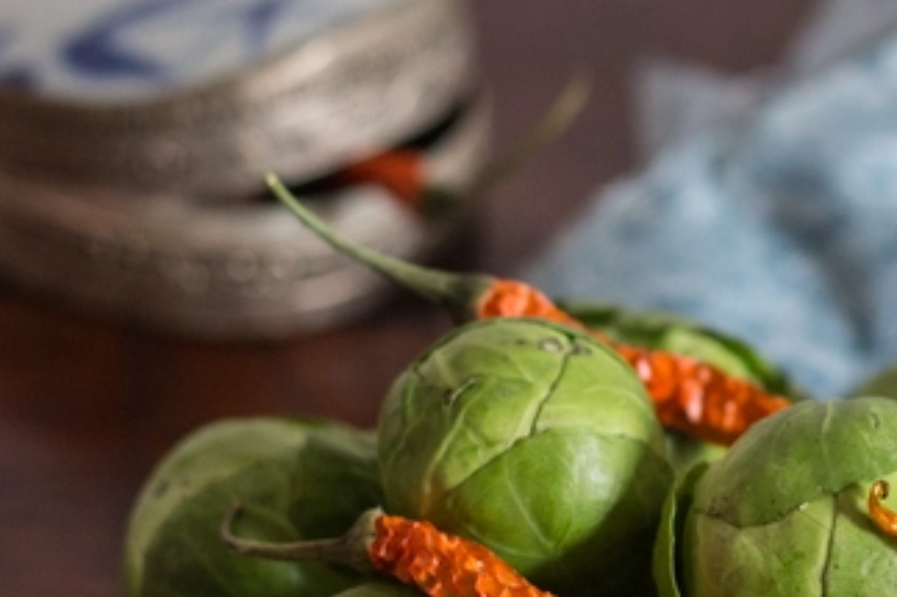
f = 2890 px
(1) How long is the chili pepper stem near <392, 267> please? Report lengths in cm.
Solution: 2.6 cm
(2) Figure out whether the silver metal tin near <168, 242> or the chili pepper stem near <392, 267> is nearer the camera.
Solution: The chili pepper stem
